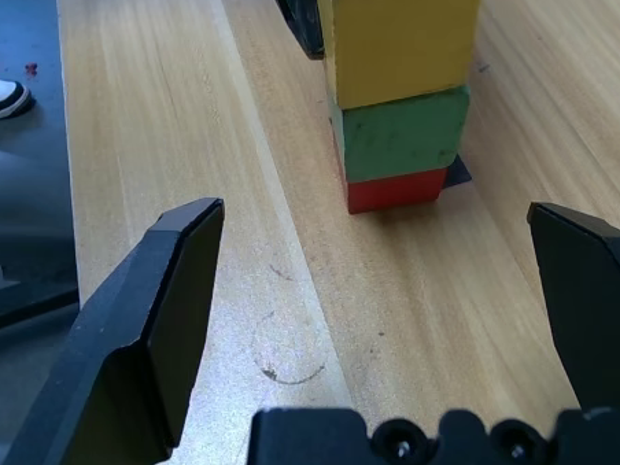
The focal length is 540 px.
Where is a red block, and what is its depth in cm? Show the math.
Location: (394, 192)
Edges: (347, 199), (442, 184)
Apparent size = √((442 - 347)² + (199 - 184)²) = 96 px
Actual size ≈ 3.9 cm
Distance from the camera = focal length · actual size / apparent size = 540 · 3.9 / 96 = 21.9 cm
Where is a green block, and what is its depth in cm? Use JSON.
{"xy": [401, 133], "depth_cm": 17.4}
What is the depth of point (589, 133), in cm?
24.9
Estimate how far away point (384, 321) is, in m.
0.206
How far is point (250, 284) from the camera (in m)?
0.216
